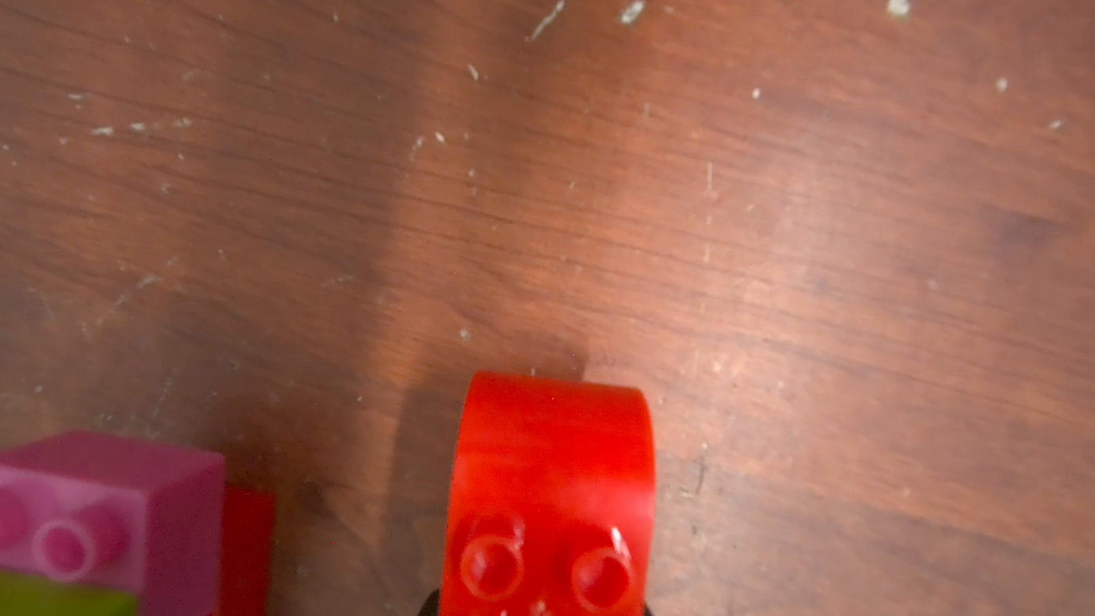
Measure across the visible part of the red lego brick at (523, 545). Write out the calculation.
Physical size ≈ 3.1 cm
Opposite edges: (447, 537), (648, 559)
Apparent size = √((648 - 447)² + (559 - 537)²) = 202 px
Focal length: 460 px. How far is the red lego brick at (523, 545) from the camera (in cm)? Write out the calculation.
Distance = focal length × physical size / apparent size = 460 × 3.1 / 202 = 7.1 cm
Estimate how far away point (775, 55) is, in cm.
10.1
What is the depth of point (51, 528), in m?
0.072
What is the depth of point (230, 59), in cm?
10.6
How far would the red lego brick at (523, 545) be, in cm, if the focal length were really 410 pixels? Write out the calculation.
Distance = focal length × physical size / apparent size = 410 × 3.1 / 202 = 6.3 cm
